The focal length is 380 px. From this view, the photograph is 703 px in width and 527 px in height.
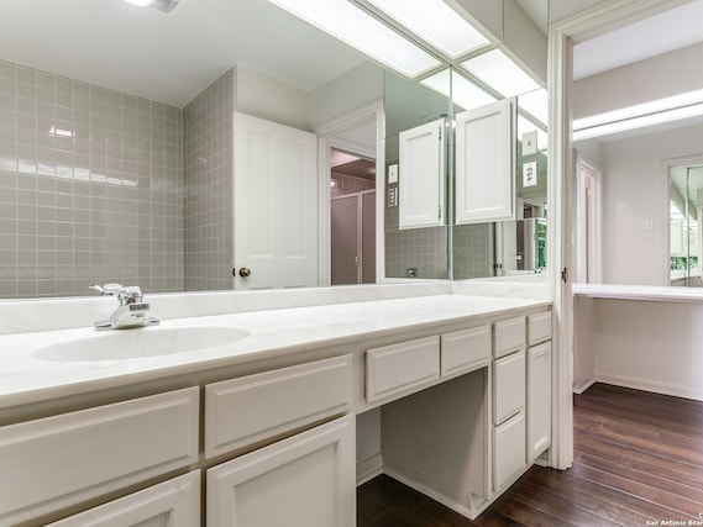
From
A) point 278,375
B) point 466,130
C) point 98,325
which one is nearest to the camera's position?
point 278,375

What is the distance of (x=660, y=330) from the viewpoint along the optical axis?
2776mm

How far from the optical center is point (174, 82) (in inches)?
49.2

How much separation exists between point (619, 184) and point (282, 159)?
363 cm

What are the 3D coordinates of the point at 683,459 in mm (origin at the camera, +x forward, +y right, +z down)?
(1832, 1622, 958)

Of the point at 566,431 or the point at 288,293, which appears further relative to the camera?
the point at 566,431

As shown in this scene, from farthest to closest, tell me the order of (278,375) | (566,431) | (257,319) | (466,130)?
(466,130), (566,431), (257,319), (278,375)

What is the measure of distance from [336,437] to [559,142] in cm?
164

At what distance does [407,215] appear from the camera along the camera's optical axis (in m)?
2.11

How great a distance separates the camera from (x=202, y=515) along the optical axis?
2.25ft

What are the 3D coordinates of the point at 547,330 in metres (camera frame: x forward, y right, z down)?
(1.75, 0.91, 0.31)

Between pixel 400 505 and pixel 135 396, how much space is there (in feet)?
4.33

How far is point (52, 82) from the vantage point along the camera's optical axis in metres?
1.03

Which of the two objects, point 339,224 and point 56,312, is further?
point 339,224

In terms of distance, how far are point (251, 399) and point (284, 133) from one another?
3.63ft

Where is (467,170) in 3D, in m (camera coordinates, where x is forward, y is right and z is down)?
(2.16, 0.66, -0.53)

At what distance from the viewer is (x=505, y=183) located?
2012 mm

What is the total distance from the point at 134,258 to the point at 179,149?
0.37 m

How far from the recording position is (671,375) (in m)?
2.73

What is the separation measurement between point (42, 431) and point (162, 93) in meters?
1.06

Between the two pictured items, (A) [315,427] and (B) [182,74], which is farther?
(B) [182,74]

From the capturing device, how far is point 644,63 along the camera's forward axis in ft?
8.97

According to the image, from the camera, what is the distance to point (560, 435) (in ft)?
5.81
